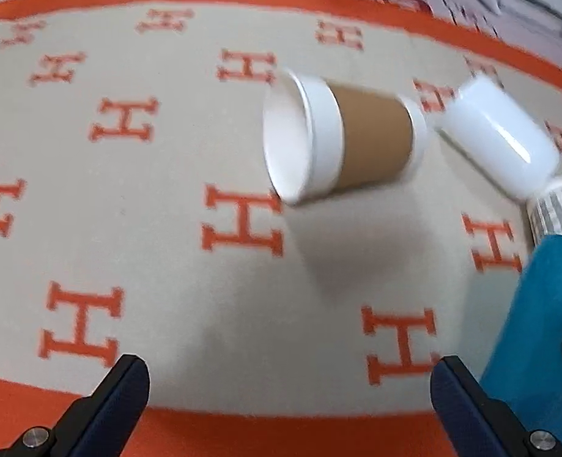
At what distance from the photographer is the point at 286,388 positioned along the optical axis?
0.566 ft

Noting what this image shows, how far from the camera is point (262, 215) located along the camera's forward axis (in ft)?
0.72

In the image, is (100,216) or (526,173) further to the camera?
(526,173)

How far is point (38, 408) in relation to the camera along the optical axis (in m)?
0.15

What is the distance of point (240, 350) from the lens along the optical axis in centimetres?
17.9

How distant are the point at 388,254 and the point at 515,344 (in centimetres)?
10.4

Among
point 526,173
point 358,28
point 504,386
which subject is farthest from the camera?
point 358,28

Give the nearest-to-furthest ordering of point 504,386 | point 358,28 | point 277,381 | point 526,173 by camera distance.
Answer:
point 504,386 < point 277,381 < point 526,173 < point 358,28

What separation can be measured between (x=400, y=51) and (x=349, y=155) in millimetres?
229

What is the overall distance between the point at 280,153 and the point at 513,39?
491mm

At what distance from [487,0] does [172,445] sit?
0.72 metres

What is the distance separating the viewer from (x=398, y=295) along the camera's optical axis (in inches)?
8.13

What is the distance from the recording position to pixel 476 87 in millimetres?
238

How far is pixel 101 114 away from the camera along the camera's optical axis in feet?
0.81

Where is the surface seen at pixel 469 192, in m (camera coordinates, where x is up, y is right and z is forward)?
(0.029, 0.140, 0.257)

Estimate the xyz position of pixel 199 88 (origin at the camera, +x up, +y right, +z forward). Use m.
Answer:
(0.108, -0.062, 0.271)

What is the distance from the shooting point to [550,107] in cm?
36.0

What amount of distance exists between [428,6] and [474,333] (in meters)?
0.46

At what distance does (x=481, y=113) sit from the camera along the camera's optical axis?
9.34 inches

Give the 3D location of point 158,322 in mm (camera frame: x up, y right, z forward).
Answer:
(-47, -62, 180)

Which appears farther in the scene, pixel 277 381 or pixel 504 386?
pixel 277 381

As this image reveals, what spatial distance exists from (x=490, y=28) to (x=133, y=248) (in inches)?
22.29

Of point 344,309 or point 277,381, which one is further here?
point 344,309
